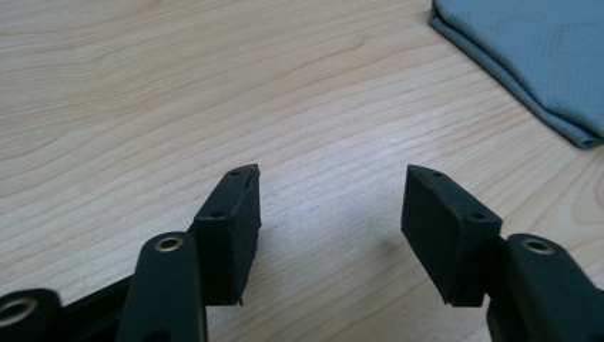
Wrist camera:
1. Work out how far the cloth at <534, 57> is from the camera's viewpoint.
171 mm
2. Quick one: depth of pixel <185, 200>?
119 mm
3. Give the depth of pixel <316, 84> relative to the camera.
156 mm
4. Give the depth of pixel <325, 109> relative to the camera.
147 mm
